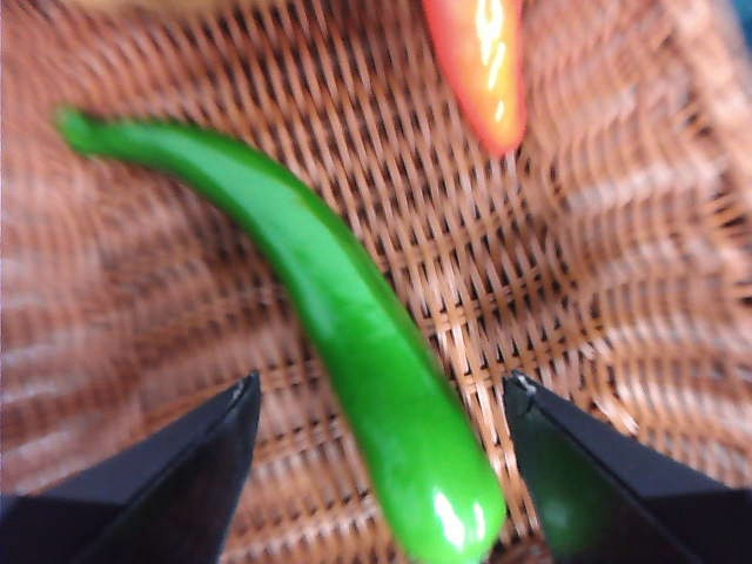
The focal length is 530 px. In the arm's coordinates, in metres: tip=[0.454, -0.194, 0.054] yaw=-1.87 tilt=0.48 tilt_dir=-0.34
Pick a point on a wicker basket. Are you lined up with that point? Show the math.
Wicker basket: at (583, 261)
Where the gripper would land: (384, 390)
Gap right in the picture ≈ 0.060 m
Gap up in the picture ≈ 0.036 m
Picture right, in the arm's axes = (cos(yaw), sin(yaw)) = (cos(-1.87), sin(-1.87)) = (-0.295, -0.956)
Picture up, in the arm's axes = (-sin(yaw), cos(yaw)) = (0.956, -0.295)
Move = gap right · picture right + gap up · picture up = 0.060 · (-0.295, -0.956) + 0.036 · (0.956, -0.295) = (0.017, -0.068) m
Target = tip + move = (0.454, -0.194) + (0.017, -0.068) = (0.471, -0.262) m
Distance to move = √(0.017² + (-0.068)²) = 0.070 m
Lined up (within 0.02 m)? 0.070 ≥ 0.02, so no
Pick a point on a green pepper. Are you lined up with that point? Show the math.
Green pepper: at (435, 481)
Where the gripper would land: (384, 390)
Gap right in the picture ≈ 0.012 m
Gap up in the picture ≈ -0.021 m
Picture right, in the arm's axes = (cos(yaw), sin(yaw)) = (cos(-1.87), sin(-1.87)) = (-0.295, -0.956)
Picture up, in the arm's axes = (-sin(yaw), cos(yaw)) = (0.956, -0.295)
Move = gap right · picture right + gap up · picture up = 0.012 · (-0.295, -0.956) + (-0.021) · (0.956, -0.295) = (-0.024, -0.005) m
Target = tip + move = (0.454, -0.194) + (-0.024, -0.005) = (0.430, -0.199) m
Distance to move = √((-0.024)² + (-0.005)²) = 0.025 m
Lined up (within 0.02 m)? 0.025 ≥ 0.02, so no
